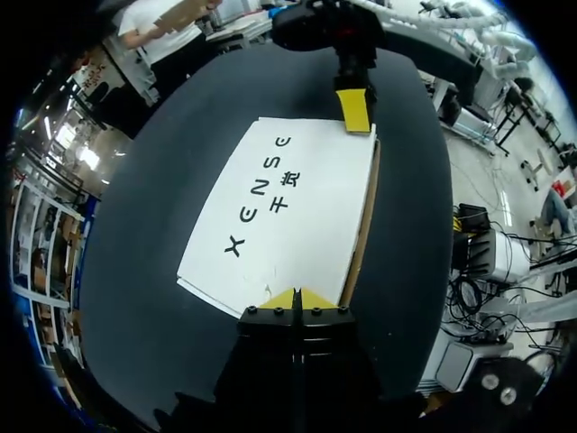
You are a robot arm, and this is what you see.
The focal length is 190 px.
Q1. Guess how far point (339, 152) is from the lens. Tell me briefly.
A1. Seen from the camera, point (339, 152) lies at a depth of 0.170 meters.

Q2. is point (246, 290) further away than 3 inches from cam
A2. yes

